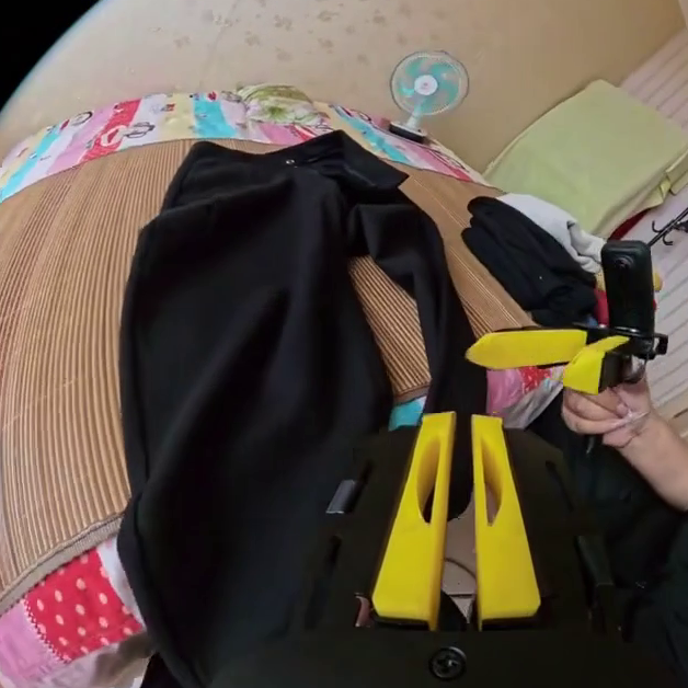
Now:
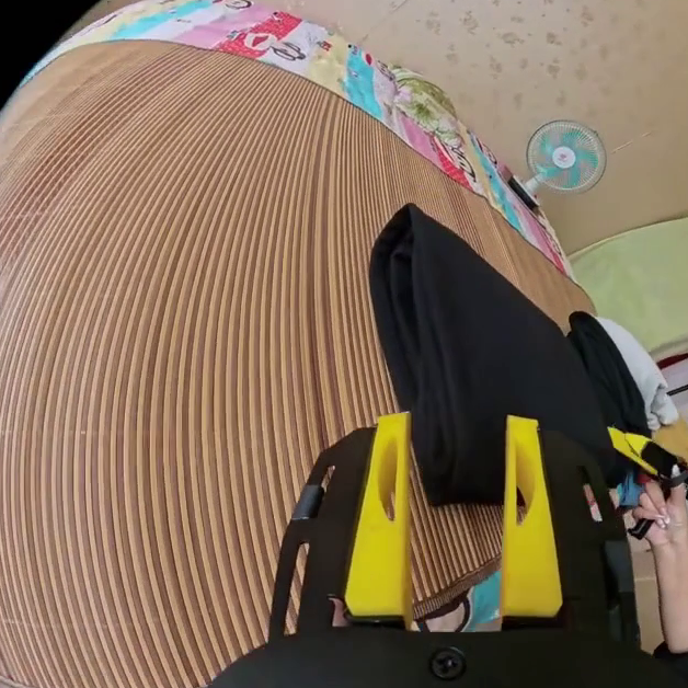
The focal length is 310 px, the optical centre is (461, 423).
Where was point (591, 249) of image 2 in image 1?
[504, 155]
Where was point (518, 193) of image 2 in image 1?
[401, 134]
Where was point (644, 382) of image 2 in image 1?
[552, 226]
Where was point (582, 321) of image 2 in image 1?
[481, 205]
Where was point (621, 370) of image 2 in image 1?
[528, 226]
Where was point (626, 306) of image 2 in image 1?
[559, 192]
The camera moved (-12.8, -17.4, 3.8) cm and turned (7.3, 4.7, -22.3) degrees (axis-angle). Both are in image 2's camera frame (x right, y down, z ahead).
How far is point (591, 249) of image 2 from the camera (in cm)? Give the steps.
Match in image 1: (504, 155)
Lens distortion: too large to triangulate
Estimated depth ≈ 198.3 cm
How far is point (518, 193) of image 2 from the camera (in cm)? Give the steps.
Match in image 1: (401, 134)
Lens distortion: too large to triangulate
Estimated depth ≈ 117.4 cm
